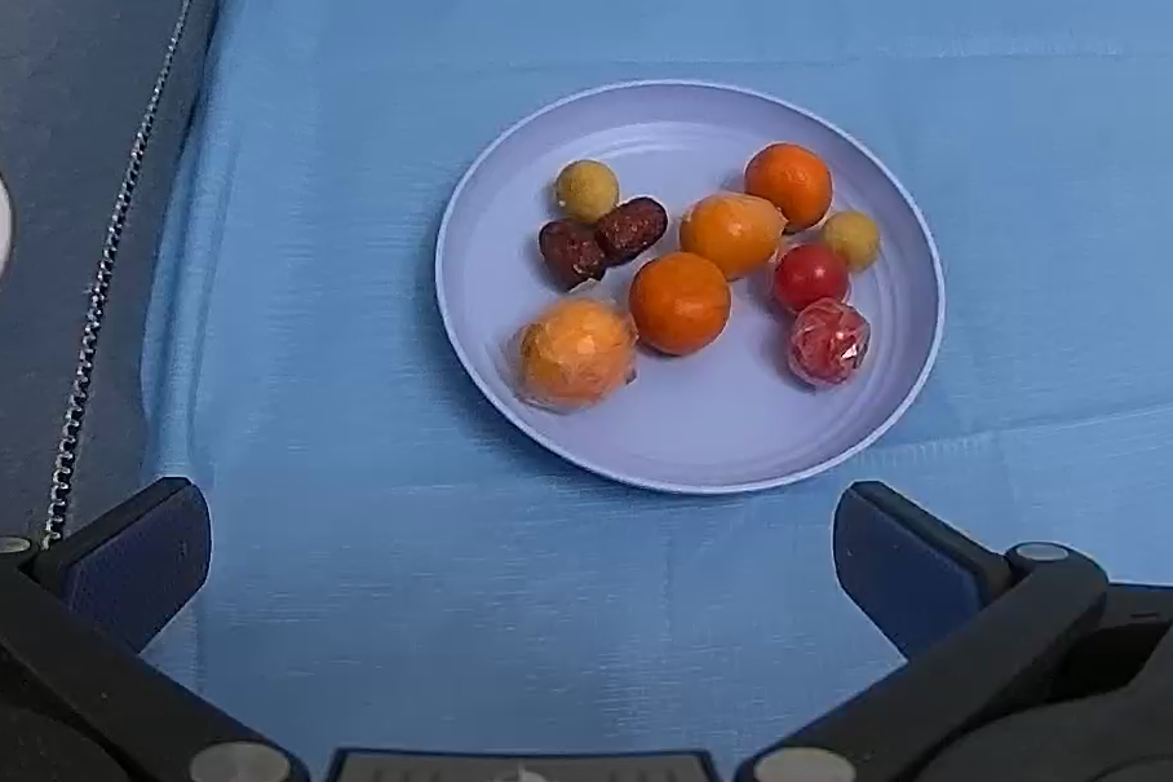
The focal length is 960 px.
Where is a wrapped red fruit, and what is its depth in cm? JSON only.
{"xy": [830, 343], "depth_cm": 33.9}
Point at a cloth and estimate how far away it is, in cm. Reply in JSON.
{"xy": [1137, 195], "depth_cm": 40.4}
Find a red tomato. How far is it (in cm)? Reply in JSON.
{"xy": [811, 275], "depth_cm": 35.3}
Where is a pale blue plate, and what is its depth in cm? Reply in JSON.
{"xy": [892, 374], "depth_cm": 34.5}
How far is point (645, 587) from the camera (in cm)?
30.9
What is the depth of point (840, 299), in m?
0.354
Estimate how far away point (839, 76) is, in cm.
46.2
